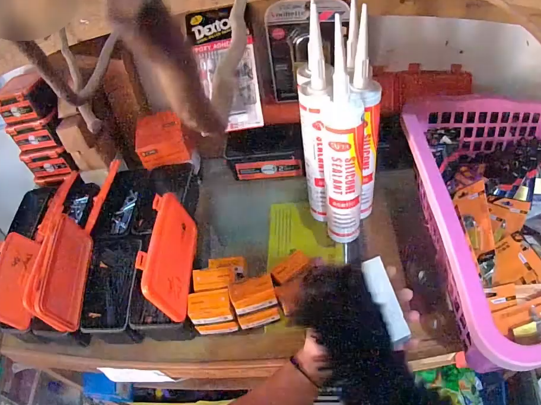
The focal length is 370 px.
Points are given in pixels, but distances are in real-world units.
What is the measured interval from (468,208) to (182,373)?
1.426 ft

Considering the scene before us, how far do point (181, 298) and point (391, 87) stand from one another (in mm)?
486

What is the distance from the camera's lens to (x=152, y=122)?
584 mm

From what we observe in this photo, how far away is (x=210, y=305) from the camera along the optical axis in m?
0.41

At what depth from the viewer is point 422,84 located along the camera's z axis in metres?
0.58

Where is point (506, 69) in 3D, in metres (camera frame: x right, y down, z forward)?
(0.422, -0.255, 0.535)

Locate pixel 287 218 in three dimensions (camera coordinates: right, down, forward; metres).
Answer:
(0.036, 0.034, 0.760)

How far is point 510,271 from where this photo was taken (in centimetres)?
34.5

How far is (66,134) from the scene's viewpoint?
0.55 meters

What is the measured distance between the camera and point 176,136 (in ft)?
1.94

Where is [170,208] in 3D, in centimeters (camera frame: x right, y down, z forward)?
(-12.3, 0.7, 43.7)

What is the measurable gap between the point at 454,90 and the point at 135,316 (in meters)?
0.63

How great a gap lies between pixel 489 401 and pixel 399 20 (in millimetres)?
845

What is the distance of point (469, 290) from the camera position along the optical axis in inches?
11.47

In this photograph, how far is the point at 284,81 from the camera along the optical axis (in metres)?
0.58

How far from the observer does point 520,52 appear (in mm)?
506
